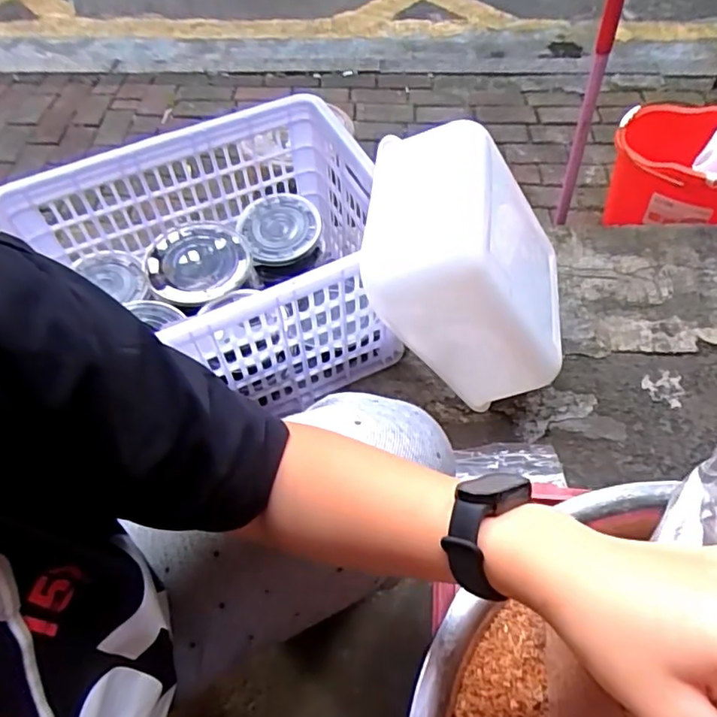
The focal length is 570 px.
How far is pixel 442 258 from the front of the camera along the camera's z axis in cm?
65.4

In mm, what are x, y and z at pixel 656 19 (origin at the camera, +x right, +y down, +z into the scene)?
(1204, -1368, 2320)

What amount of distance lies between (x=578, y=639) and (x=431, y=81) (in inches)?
82.95

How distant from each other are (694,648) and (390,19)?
279.4 centimetres

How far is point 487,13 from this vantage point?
2465mm

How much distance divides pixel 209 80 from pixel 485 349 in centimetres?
197.9

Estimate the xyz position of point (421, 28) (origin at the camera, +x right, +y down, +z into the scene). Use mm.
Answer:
(265, -1396, 2428)

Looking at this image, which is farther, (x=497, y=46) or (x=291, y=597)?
(x=497, y=46)

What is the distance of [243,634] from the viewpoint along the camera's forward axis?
1.442 ft

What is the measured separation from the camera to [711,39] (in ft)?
7.129

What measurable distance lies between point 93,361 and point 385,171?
634 mm

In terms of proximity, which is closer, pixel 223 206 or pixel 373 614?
pixel 373 614

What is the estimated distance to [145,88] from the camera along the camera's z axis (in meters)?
2.193

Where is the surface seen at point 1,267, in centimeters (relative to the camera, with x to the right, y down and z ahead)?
(-13.1, -3.3, 21.2)

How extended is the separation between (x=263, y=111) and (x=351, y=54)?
1.632 metres

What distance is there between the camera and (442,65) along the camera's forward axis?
6.975 ft

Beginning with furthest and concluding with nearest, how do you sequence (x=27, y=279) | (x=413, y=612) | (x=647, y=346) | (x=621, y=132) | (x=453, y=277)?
(x=621, y=132) > (x=647, y=346) > (x=413, y=612) > (x=453, y=277) > (x=27, y=279)

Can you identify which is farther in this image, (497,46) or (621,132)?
(497,46)

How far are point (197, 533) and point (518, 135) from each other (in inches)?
68.11

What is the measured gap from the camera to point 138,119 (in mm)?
2149

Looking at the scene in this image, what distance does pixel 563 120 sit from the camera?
5.965 feet

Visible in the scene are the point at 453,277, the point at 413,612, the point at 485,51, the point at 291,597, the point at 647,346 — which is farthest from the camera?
the point at 485,51

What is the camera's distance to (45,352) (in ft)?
0.681
